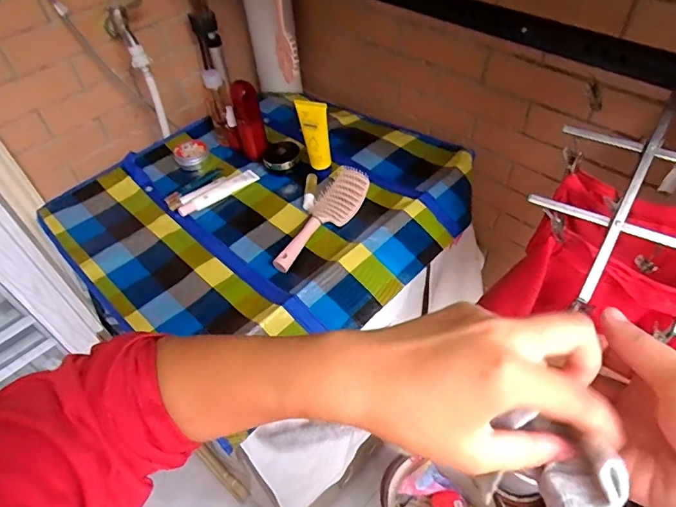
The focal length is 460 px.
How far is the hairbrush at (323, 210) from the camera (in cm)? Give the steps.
Opposite edges: (365, 174), (278, 270)
Real size parallel to the image plane: about 22.4 cm
Apparent size = sqrt((365 - 278)^2 + (270 - 174)^2) = 130 px
Distance = focal length * real size / apparent size = 460 * 22.4 / 130 = 79.3 cm
